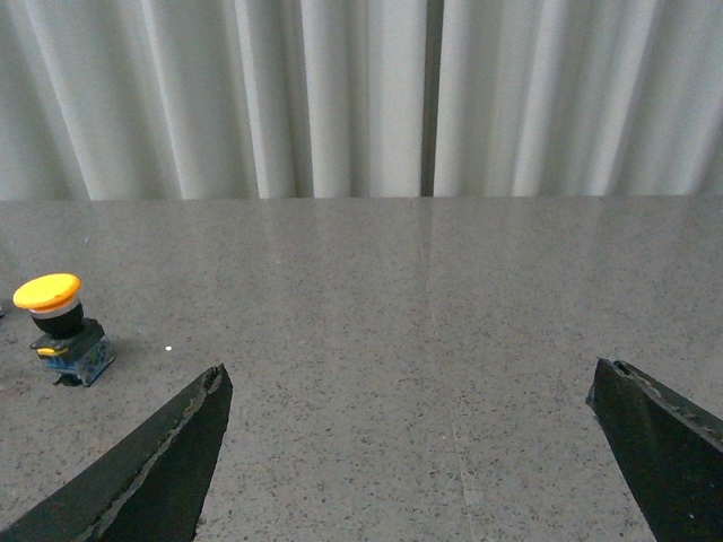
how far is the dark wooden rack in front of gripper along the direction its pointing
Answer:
I can't spot any dark wooden rack.
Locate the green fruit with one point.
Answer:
I don't see a green fruit.
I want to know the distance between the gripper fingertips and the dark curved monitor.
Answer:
I can't spot any dark curved monitor.
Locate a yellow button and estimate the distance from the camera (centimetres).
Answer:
59,329, 30.6 cm
